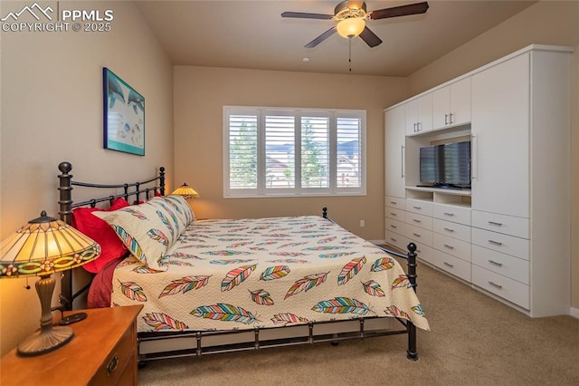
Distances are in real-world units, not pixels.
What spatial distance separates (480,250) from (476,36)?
269 cm

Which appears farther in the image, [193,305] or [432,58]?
[432,58]

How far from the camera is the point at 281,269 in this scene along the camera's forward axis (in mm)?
1896

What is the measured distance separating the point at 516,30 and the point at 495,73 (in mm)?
811

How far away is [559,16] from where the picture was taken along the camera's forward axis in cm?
275

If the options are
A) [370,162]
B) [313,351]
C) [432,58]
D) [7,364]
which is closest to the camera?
[7,364]

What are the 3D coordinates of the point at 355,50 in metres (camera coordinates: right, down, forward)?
(0.93, -1.98, 3.98)

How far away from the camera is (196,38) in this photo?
362 centimetres

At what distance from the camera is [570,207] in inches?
103

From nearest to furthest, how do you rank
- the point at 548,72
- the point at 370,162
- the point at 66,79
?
1. the point at 66,79
2. the point at 548,72
3. the point at 370,162

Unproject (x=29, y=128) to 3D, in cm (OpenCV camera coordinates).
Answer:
(-132, -33, 146)

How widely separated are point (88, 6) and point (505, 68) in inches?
142

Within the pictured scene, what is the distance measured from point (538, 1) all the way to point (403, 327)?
3.48m

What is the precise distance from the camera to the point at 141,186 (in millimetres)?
3096

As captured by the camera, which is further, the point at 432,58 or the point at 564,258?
the point at 432,58

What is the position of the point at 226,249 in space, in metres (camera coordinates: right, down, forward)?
(-0.51, 0.46, 2.30)

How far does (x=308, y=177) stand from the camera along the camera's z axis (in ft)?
16.1

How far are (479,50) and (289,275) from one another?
382 centimetres

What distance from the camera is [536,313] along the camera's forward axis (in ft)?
8.45

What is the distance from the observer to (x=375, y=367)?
1925 millimetres

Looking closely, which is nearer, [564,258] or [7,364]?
[7,364]

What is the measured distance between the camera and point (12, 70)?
4.45ft

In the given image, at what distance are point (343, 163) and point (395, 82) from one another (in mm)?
1762
